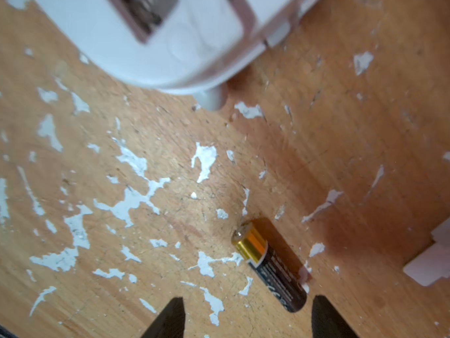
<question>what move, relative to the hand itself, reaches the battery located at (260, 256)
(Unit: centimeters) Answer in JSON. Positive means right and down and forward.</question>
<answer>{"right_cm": 0.5, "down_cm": -1.1, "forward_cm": 1.9}</answer>
